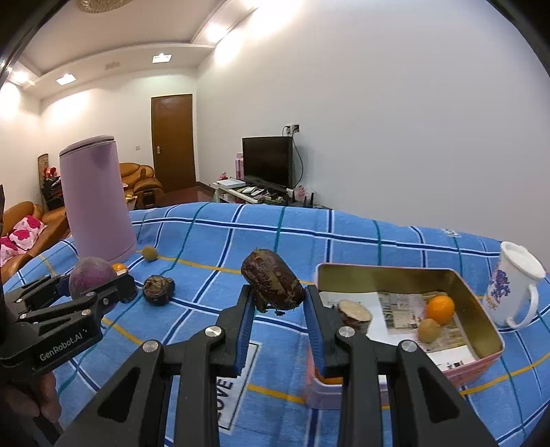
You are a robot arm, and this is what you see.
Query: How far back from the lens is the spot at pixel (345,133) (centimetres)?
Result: around 130.2 centimetres
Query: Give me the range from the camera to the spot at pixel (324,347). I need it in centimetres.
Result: around 7.2 centimetres
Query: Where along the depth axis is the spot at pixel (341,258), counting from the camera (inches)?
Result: around 11.5 inches
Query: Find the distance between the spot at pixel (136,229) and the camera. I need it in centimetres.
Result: around 39.5 centimetres
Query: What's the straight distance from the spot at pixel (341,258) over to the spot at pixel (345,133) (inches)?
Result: around 52.0 inches
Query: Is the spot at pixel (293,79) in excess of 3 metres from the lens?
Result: no
